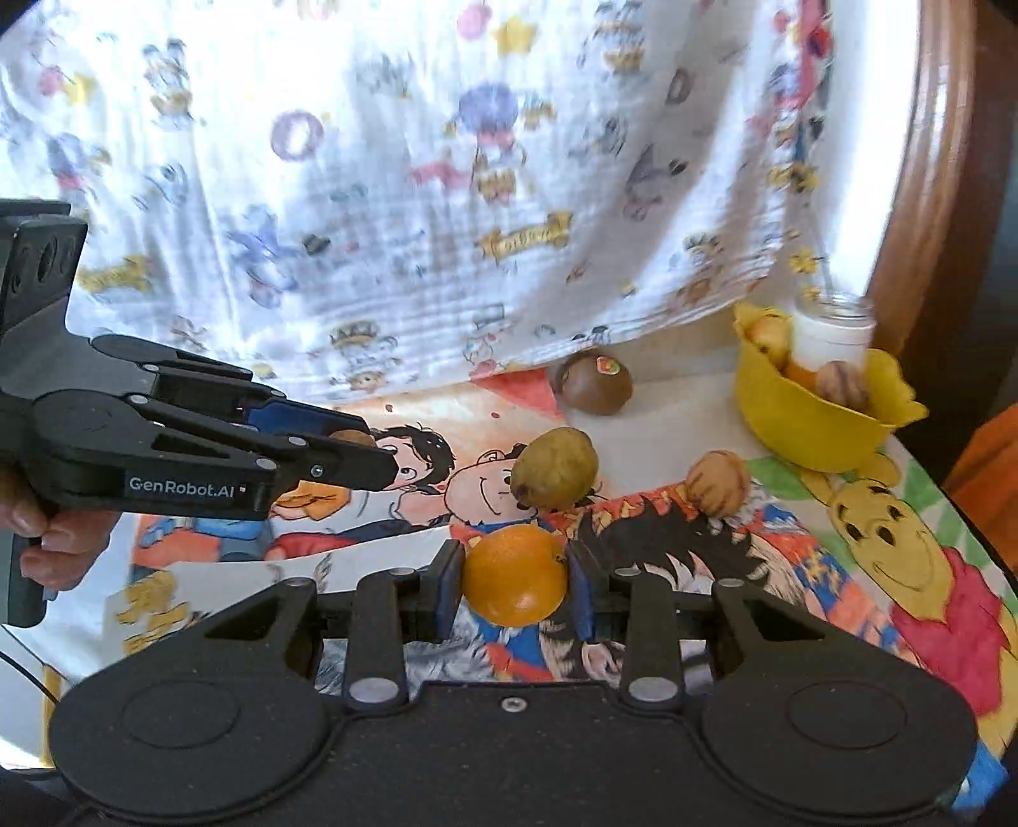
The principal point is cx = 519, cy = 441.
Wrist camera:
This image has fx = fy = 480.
- Suppose the camera sits at the origin with axes x right, y down, z forward. Where, in metres, is the pear?
= (0.027, 0.020, 0.320)
- Give the position of the walnut in the camera frame (x right, y down, z forward), in metres.
= (0.151, 0.033, 0.331)
- What are the camera-frame x, y, z coordinates of the kiwi, in metres? The axes are x right, y down, z forward.
= (0.075, -0.049, 0.419)
